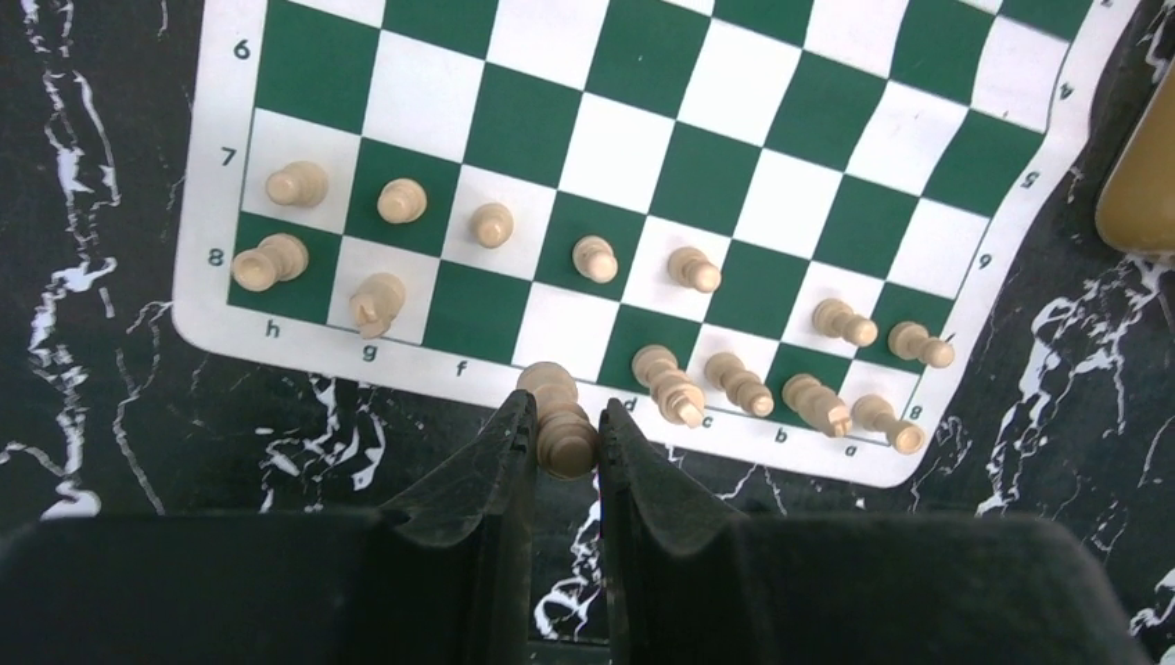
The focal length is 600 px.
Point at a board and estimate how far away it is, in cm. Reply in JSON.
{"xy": [834, 139], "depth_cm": 23.6}
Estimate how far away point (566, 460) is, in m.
0.13
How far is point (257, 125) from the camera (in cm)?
21.0
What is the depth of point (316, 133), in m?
0.21
